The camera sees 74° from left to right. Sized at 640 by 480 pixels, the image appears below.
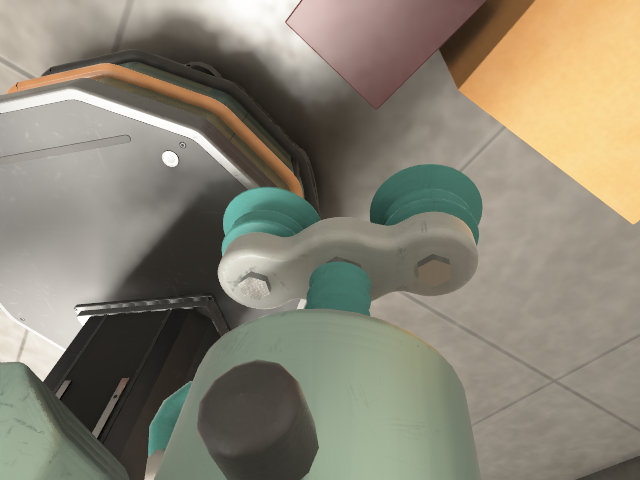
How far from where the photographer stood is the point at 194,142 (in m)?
0.504

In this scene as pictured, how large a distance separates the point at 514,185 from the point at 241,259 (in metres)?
0.762

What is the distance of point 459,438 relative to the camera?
61 mm

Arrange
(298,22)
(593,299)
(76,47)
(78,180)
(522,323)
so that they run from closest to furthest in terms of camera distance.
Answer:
(298,22) → (78,180) → (76,47) → (593,299) → (522,323)

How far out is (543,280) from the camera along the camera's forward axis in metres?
0.893

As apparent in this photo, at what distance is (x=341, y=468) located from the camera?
1.92 inches

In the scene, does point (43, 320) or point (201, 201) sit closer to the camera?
point (201, 201)

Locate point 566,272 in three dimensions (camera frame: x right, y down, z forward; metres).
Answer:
(0.505, 0.067, 0.874)

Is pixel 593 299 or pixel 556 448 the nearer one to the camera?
pixel 593 299

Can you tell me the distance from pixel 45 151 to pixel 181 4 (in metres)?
0.305

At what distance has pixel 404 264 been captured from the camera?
10.9 centimetres

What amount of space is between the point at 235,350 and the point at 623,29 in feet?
1.709

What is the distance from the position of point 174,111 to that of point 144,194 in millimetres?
119

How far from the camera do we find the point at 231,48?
68.1 centimetres

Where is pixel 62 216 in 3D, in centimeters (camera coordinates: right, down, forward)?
(-35.8, -3.3, 59.4)

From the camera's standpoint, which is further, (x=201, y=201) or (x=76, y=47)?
(x=76, y=47)

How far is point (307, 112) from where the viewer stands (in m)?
0.730

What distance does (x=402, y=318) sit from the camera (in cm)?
100.5

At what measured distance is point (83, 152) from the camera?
1.734 ft

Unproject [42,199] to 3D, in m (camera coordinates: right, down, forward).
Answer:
(-0.377, -0.055, 0.580)

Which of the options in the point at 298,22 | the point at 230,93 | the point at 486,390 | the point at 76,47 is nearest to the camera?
the point at 298,22

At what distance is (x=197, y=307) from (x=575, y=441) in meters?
1.191

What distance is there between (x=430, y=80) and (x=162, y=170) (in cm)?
43.3
